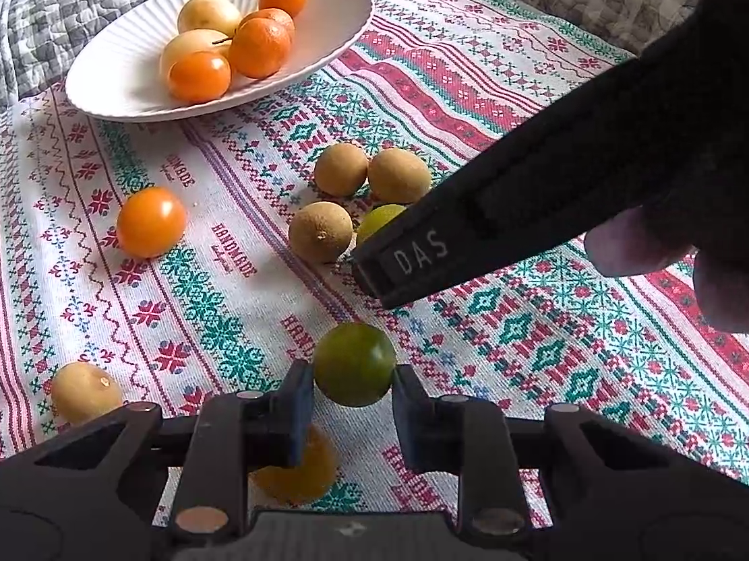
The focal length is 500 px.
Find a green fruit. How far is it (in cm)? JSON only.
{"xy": [354, 364], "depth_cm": 13.9}
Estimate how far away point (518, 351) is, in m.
0.179
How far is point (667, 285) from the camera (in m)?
0.185
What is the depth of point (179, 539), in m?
0.057
